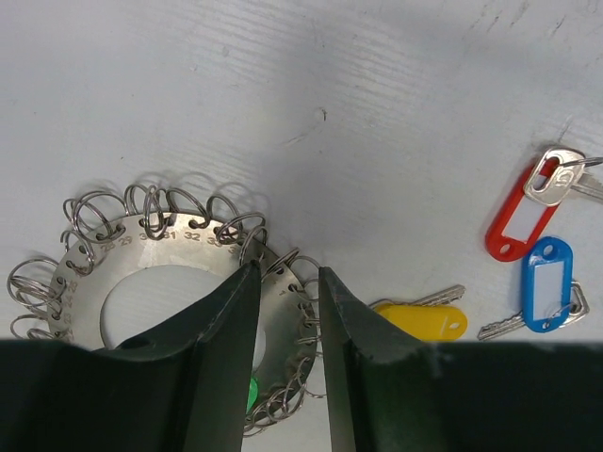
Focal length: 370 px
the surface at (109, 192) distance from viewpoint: 0.16 m
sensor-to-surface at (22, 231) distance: 0.17 m
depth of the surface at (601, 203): 0.16 m
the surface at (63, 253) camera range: 0.18 m
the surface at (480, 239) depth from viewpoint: 0.17 m
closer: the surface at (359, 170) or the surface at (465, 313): the surface at (359, 170)
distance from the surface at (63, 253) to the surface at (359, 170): 0.15 m
